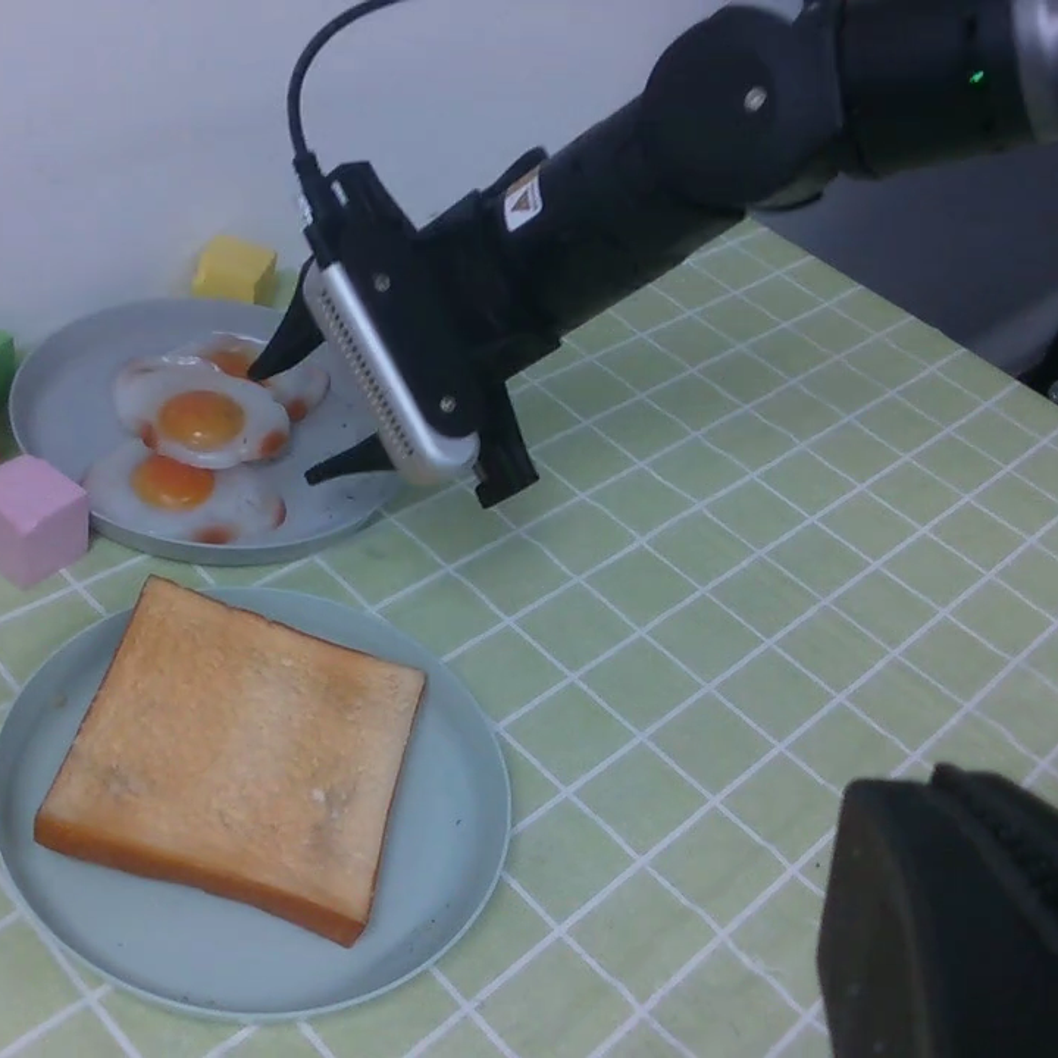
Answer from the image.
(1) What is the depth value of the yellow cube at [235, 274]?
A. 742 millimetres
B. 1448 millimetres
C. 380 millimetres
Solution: A. 742 millimetres
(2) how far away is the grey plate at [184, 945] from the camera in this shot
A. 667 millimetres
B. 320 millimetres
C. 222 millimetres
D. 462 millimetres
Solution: D. 462 millimetres
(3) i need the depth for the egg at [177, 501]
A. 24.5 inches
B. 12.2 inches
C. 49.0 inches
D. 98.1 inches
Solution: A. 24.5 inches
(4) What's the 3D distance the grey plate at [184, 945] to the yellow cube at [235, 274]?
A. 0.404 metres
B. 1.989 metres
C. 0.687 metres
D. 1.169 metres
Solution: A. 0.404 metres
